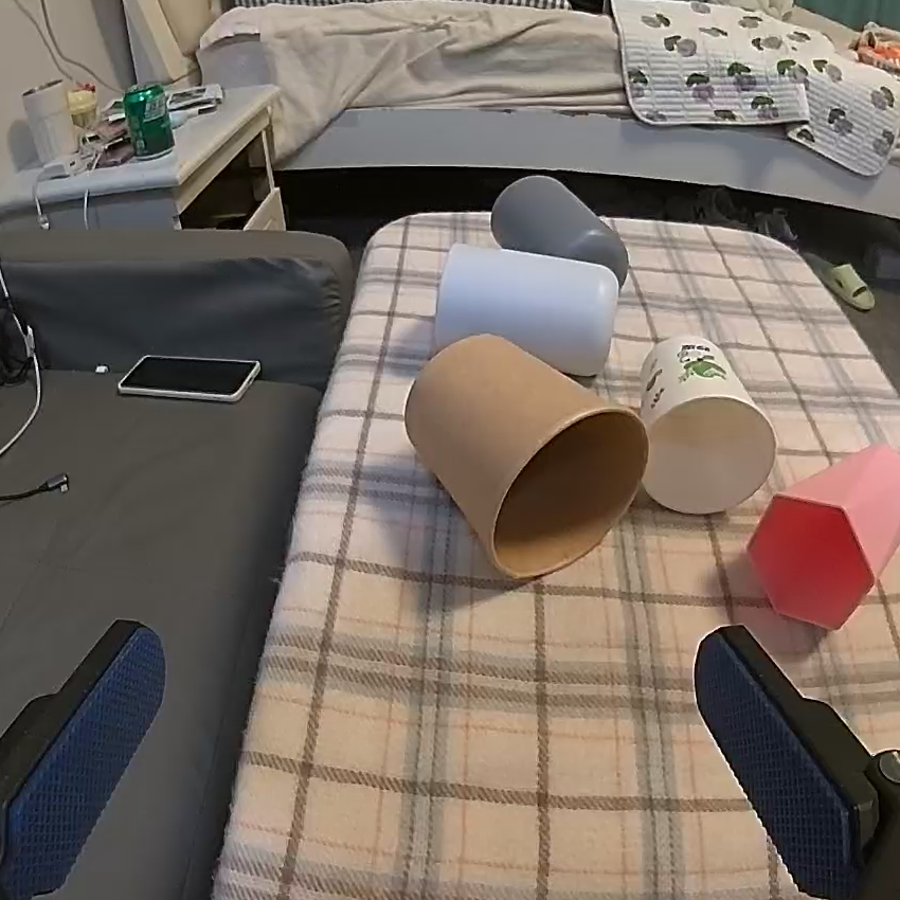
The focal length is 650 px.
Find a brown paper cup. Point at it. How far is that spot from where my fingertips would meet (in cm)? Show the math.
Where the fingertips would meet: pixel (425, 614), depth ≈ 13.1 cm
Brown paper cup: pixel (513, 452), depth ≈ 24.7 cm
Forward = object depth - fingertip depth = 24.7 - 13.1 = 11.6 cm
Right of the fingertips ≈ 3.3 cm
Down from the fingertips ≈ -3.2 cm
Straight-line distance = sqrt(forward^2 + right^2 + down^2) = sqrt(11.6^2 + 3.3^2 + (-3.2)^2) = 12.5 cm
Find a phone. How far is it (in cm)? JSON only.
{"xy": [160, 376], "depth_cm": 71.6}
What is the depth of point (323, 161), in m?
1.300
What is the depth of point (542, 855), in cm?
20.3
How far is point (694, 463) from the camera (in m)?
0.296
